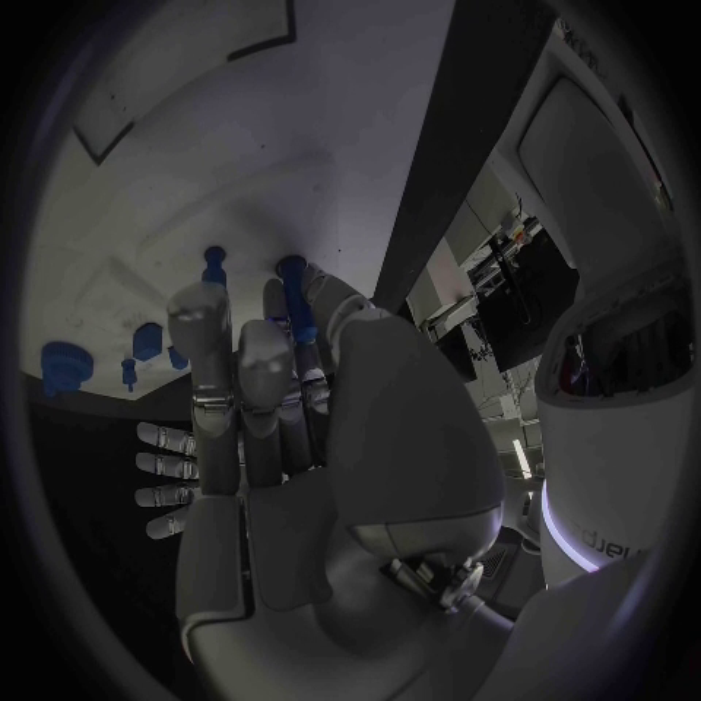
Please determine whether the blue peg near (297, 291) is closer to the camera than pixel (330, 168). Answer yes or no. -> No.
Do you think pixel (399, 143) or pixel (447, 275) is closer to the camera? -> Pixel (399, 143).
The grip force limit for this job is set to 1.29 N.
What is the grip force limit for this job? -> 1.29 N.
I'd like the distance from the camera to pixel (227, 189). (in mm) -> Roughly 66 mm.
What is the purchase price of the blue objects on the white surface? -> The price of the blue objects cannot be determined from the photo.
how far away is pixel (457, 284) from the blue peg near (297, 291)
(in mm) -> Roughly 1565 mm.
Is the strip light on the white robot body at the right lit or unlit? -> The strip light on the white robot body is lit.
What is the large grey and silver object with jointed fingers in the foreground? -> A robotic hand.
